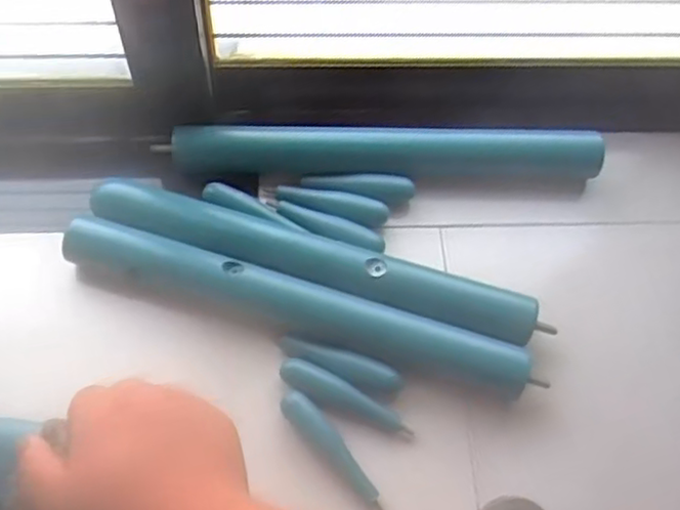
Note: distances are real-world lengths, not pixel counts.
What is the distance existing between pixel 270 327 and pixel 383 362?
4.57 inches

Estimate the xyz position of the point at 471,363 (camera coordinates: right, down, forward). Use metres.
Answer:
(0.125, 0.103, 0.691)

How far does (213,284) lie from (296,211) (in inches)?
5.51

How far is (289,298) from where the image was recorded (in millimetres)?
708

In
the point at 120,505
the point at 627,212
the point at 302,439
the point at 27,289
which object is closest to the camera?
the point at 120,505

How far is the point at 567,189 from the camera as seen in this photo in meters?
0.865

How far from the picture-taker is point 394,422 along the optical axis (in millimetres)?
697

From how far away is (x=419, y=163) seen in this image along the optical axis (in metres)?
0.887

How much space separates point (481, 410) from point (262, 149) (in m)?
0.375

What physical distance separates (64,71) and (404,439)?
51.7cm

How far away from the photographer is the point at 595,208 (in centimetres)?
98.8

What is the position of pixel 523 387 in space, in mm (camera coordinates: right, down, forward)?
(173, 125, 689)

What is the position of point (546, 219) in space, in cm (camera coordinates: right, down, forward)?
(29.2, -5.0, 103.7)

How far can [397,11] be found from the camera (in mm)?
1055

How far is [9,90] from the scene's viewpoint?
758 millimetres

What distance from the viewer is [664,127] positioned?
91.0 cm

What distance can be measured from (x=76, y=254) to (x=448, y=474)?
16.89 inches

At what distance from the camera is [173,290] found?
0.719m

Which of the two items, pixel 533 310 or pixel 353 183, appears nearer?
pixel 533 310

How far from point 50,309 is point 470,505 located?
477 mm

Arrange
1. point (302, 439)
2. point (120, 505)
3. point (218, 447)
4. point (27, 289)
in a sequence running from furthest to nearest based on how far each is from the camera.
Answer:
1. point (27, 289)
2. point (302, 439)
3. point (218, 447)
4. point (120, 505)

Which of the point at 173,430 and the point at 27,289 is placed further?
the point at 27,289

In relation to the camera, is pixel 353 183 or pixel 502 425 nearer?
pixel 502 425
